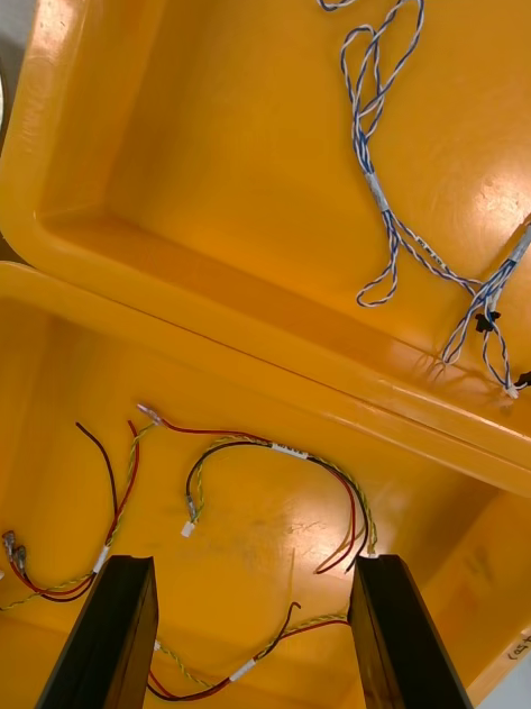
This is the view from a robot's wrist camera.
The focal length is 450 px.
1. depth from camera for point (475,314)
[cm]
25.0 centimetres.
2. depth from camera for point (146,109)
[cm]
21.0 centimetres.
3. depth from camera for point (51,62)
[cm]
14.6 centimetres.
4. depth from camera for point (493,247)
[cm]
23.8 centimetres.
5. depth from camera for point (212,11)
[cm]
19.6 centimetres.
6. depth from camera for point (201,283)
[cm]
19.4 centimetres.
